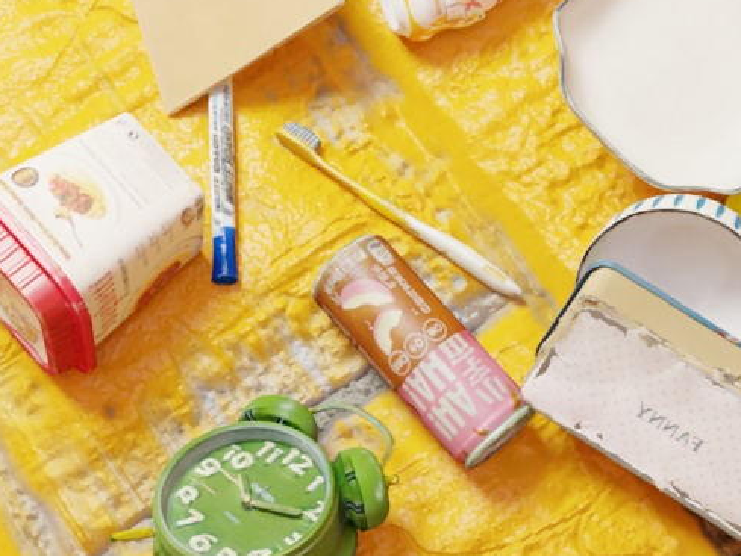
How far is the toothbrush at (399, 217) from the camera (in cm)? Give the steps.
Edges: (281, 127), (523, 299)
True size parallel to the image plane ≈ 18.8 cm
Apparent size = √((523 − 281)² + (299 − 127)²) = 297 px
Focal length ≈ 1390 px
Distance from the camera = focal length × true size / apparent size = 1390 × 18.8 / 297 = 88.0 cm
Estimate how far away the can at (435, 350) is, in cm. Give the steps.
Edges: (337, 253), (503, 444)
True size parallel to the image plane ≈ 15.1 cm
Apparent size = √((503 − 337)² + (444 − 253)²) = 253 px
Distance from the camera = focal length × true size / apparent size = 1390 × 15.1 / 253 = 83.0 cm
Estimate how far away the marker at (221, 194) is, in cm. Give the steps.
Edges: (221, 83), (225, 284)
True size parallel to the image plane ≈ 12.8 cm
Apparent size = √((225 − 221)² + (284 − 83)²) = 201 px
Distance from the camera = focal length × true size / apparent size = 1390 × 12.8 / 201 = 88.5 cm
